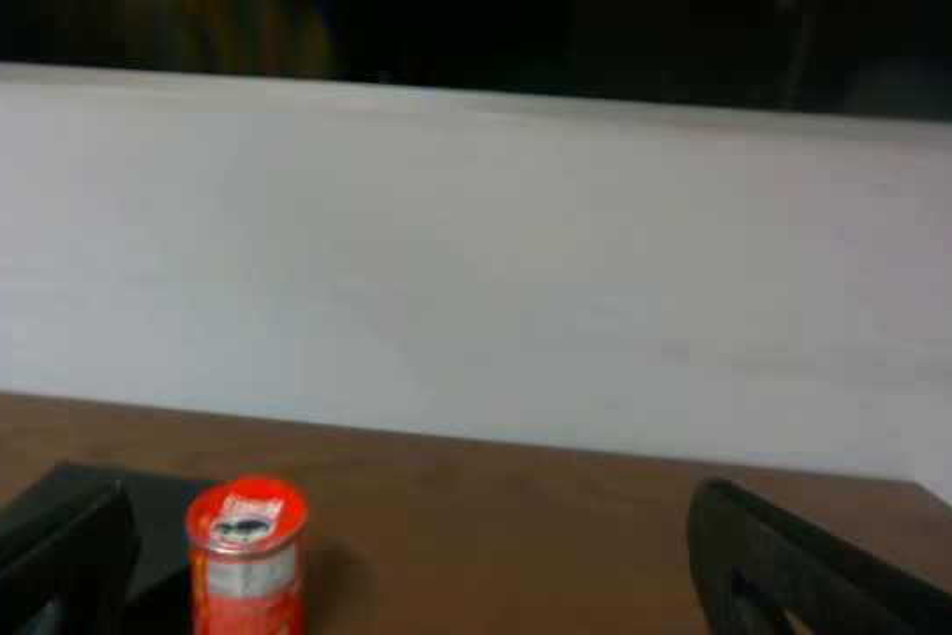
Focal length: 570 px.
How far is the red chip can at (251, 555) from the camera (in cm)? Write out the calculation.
Physical span ~ 6.4 cm
Edges: (191, 555), (304, 555)
Span in the image = 304 - 191 = 113 px
Distance from the camera = focal length * physical span / span in the image = 570 * 6.4 / 113 = 32.3 cm
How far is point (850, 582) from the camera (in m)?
0.06
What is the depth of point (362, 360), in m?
0.65
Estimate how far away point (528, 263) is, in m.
0.60
